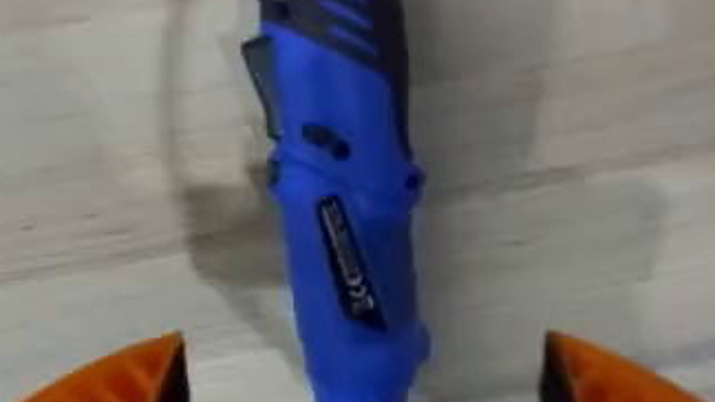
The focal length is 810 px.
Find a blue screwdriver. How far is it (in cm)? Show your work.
Location: (325, 54)
Edges: (280, 208), (420, 191)
Apparent size = √((420 - 280)² + (208 - 191)²) = 141 px
Actual size ≈ 5.0 cm
Depth = focal length × actual size / apparent size = 810 × 5.0 / 141 = 28.7 cm
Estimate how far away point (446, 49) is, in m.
0.298
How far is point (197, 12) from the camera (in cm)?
29.1
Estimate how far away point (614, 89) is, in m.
0.305
